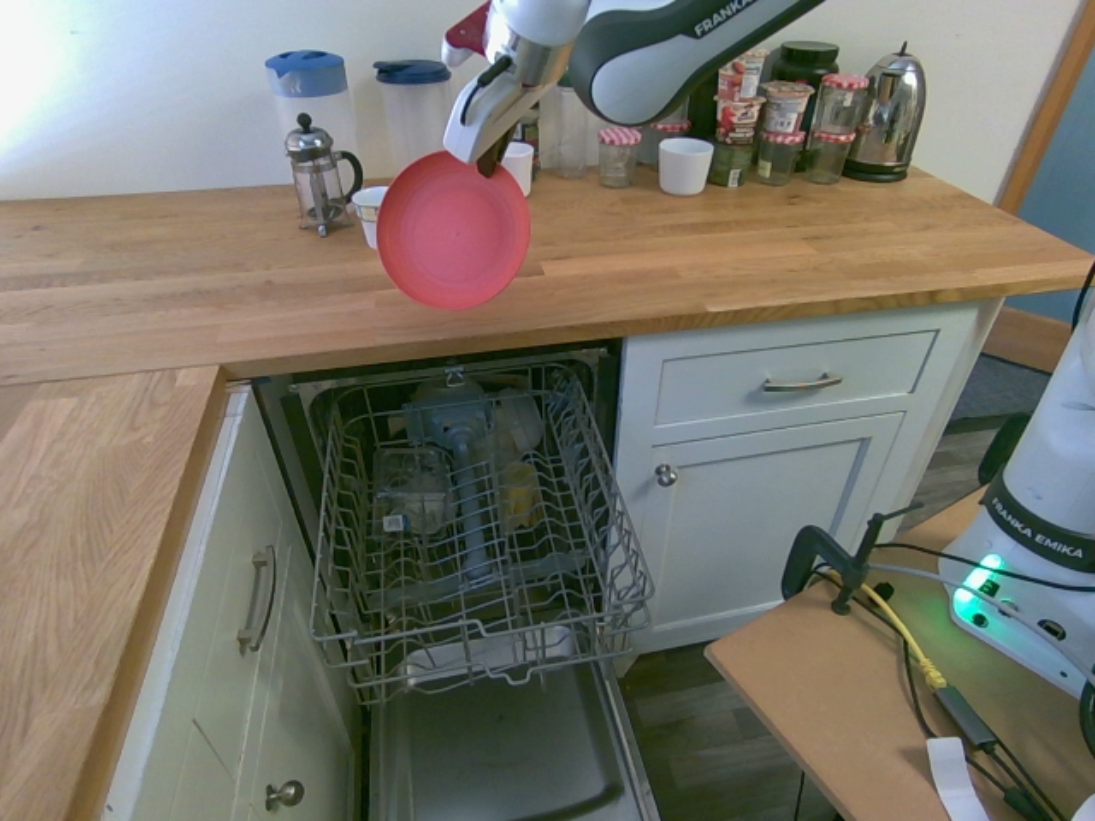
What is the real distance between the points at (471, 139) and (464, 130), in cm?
1.0
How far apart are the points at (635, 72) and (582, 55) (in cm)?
4.8
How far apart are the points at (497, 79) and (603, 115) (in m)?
0.136
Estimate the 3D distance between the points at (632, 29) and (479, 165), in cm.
33.2
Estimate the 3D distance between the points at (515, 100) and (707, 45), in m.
0.241
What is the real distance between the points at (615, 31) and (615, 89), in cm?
4.1
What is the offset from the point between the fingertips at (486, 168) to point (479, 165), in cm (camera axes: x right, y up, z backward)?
-0.7, 0.0, 1.2
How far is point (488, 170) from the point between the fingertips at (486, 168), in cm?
1.6
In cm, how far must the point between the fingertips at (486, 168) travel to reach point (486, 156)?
3.5
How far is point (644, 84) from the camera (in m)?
0.537
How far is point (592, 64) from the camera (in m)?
0.538
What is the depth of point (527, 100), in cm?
72.2
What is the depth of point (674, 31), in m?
0.506
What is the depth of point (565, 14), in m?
0.593
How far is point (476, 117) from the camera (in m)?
0.642
